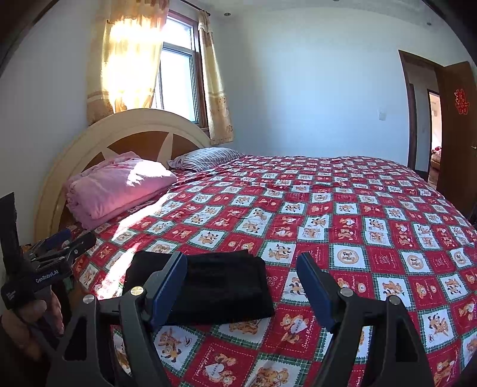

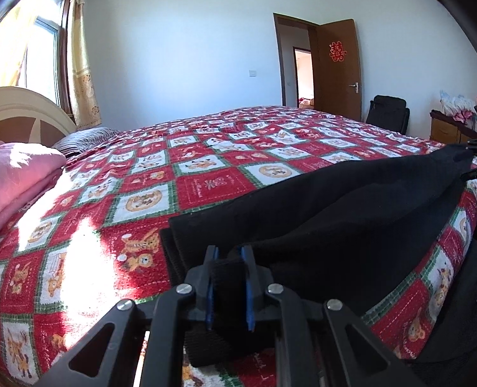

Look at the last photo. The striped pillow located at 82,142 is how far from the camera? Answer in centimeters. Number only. 80.5
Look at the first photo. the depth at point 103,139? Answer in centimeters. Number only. 86.9
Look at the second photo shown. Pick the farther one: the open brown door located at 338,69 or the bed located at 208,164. open brown door
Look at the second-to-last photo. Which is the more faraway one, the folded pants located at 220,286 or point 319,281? folded pants located at 220,286
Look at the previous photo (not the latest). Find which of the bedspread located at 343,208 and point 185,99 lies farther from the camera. point 185,99
